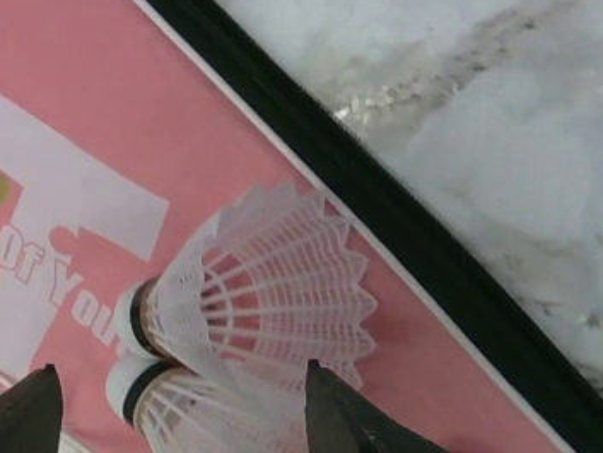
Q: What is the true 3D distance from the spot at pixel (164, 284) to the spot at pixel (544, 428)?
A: 11.0 centimeters
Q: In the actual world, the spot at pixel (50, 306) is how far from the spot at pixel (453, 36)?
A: 16.3 centimeters
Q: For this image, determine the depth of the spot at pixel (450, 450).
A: 19.8 centimeters
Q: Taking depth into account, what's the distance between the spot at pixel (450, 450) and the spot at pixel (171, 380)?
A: 8.5 centimeters
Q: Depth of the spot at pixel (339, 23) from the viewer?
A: 20.5 centimeters
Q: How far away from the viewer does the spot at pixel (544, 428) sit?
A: 18.5 centimeters
